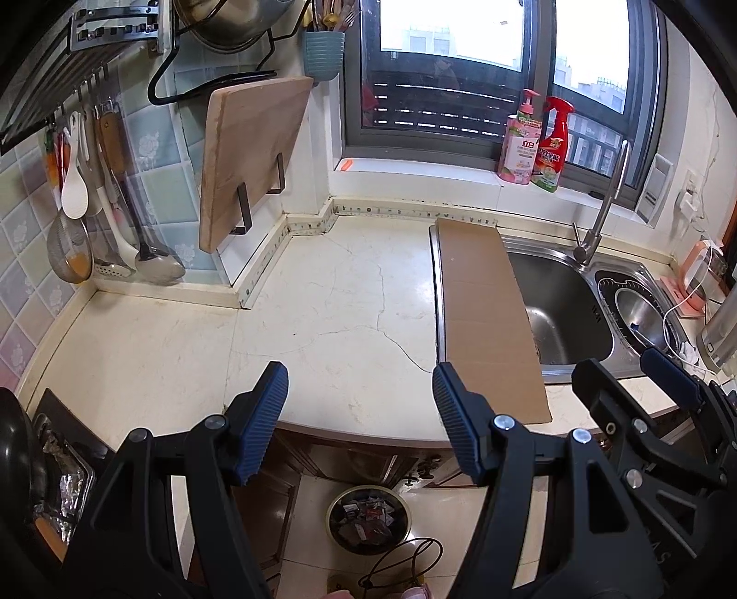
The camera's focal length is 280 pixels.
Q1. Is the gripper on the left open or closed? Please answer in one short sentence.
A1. The gripper on the left is open.

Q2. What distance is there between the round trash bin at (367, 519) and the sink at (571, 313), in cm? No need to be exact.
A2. Estimated: 88 centimeters.

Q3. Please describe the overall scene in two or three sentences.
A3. The photo shows a kitchen corner with a pale, cracked countertop, a metal sink beneath a window, and utensils hanging against a tiled wall. A flat brown panel lies beside the sink, and two bottles stand on the windowsill. Black gripper fingers with blue pads are visible in the foreground.

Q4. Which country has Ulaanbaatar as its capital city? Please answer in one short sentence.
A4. Ulaanbaatar is the capital city of Mongolia.

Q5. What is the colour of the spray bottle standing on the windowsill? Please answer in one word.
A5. Red

